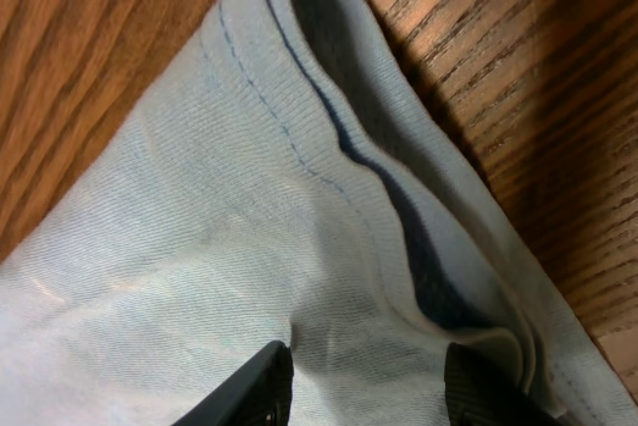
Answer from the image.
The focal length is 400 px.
Q1. how far ahead of the gripper tips is the fabric at <279, 214> along its axis
No need to be exact.
A1. ~12 mm.

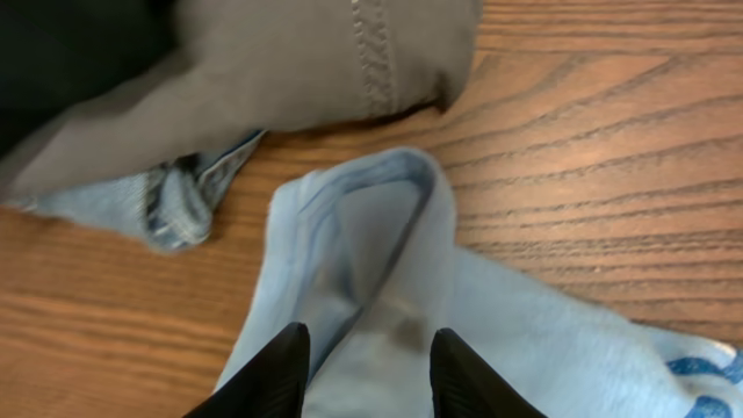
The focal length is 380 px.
Q2. how far ahead of the gripper tips is the blue fabric at <153, 204> along its axis
No need to be exact.
A2. ~48 mm.

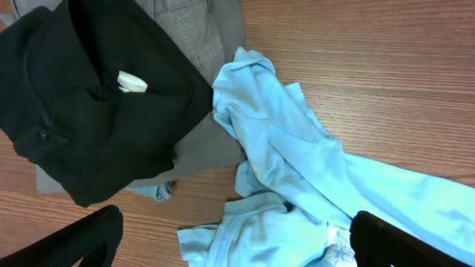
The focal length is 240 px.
Q3. how far ahead of the gripper tips is the black garment at <99, 133> along its axis
No need to be exact.
A3. ~154 mm.

